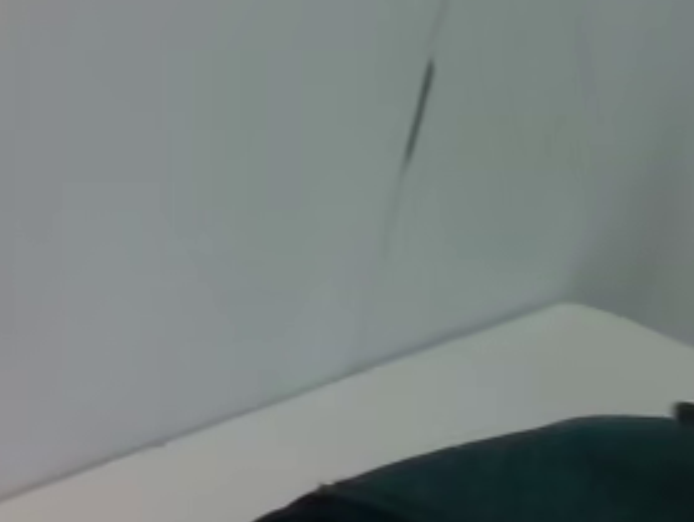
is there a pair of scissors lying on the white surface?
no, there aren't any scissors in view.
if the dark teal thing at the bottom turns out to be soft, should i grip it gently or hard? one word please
gently
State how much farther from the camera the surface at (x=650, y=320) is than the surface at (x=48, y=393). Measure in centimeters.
50.7 centimeters
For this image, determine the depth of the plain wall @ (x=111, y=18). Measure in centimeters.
45.9 centimeters
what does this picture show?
a white surface meeting pale grey walls at a corner, with a dark streak on one wall and part of a dark teal object at the bottom.
